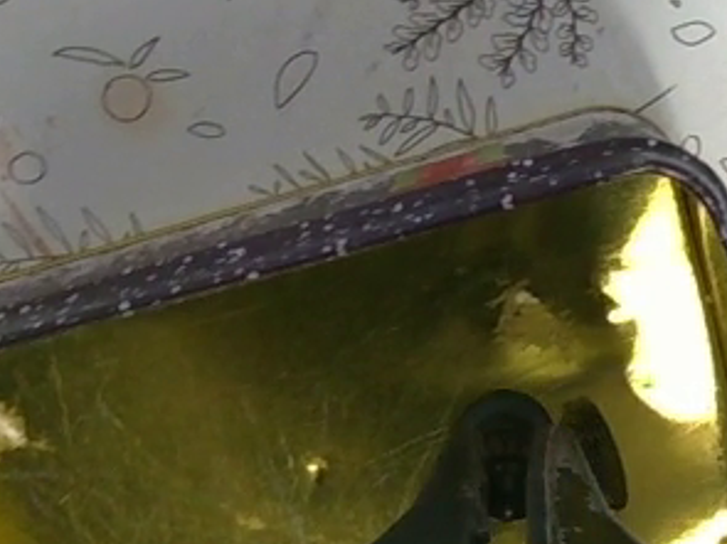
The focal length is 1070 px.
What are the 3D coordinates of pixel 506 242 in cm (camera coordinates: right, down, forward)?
(2.5, -0.5, 18.6)

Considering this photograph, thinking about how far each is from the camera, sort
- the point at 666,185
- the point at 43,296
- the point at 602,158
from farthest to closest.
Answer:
the point at 666,185
the point at 43,296
the point at 602,158

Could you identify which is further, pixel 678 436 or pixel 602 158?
pixel 678 436

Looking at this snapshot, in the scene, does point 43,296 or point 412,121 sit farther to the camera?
point 412,121

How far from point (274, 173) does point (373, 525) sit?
6.9cm

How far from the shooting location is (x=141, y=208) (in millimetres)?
198

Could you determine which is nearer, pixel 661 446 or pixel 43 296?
pixel 43 296

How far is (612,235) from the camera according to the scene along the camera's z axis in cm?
18.4

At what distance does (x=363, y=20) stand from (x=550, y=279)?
55mm

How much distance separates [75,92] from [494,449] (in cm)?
10.6

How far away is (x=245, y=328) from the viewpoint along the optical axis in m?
0.196

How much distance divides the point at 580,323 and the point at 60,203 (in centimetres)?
9.5

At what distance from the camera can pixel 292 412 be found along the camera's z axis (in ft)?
0.654

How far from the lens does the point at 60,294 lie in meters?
0.155

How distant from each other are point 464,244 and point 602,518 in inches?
3.55

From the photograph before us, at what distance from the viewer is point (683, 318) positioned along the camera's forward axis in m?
0.186

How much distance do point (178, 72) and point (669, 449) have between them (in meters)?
0.111

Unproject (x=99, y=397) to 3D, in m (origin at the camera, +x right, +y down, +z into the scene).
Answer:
(-0.047, 0.023, 0.203)

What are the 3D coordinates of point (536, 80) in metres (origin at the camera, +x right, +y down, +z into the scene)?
(0.030, -0.033, 0.183)

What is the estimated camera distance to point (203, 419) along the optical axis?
0.202 m

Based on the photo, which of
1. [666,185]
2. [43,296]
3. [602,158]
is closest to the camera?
[602,158]

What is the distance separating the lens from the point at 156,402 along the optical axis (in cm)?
20.2

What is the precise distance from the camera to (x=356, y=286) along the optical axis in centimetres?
19.2
